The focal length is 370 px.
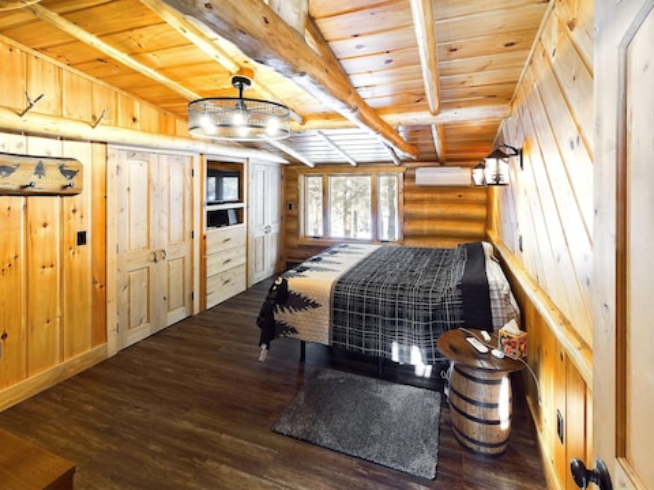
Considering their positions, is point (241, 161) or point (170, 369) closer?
point (170, 369)

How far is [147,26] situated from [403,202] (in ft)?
14.3

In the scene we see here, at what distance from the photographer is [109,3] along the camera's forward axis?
86.9 inches

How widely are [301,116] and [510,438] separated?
344 cm

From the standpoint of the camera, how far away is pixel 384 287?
9.98 feet

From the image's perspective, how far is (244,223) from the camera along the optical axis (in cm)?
559

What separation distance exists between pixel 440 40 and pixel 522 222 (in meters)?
1.47

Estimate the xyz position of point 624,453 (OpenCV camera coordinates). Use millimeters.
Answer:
(576, 404, 701)

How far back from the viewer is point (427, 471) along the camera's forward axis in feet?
6.65

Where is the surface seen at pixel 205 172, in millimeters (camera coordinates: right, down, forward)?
(-1510, -908, 4656)

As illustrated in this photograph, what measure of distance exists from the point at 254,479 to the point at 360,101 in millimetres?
2725

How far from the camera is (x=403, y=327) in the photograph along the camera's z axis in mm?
2862

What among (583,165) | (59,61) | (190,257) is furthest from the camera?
(190,257)

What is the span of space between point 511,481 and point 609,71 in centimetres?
207

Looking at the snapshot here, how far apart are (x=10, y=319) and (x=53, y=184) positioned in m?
1.03

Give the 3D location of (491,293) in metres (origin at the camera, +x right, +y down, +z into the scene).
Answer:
(1.22, 0.36, 2.72)

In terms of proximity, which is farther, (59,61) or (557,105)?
(59,61)

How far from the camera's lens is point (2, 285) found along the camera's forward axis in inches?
106

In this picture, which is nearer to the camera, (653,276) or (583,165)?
(653,276)

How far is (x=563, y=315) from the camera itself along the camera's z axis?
1685mm

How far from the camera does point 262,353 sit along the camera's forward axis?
322 cm

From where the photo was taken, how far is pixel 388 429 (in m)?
2.38

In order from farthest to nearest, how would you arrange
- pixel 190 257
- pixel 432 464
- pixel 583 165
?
pixel 190 257 → pixel 432 464 → pixel 583 165
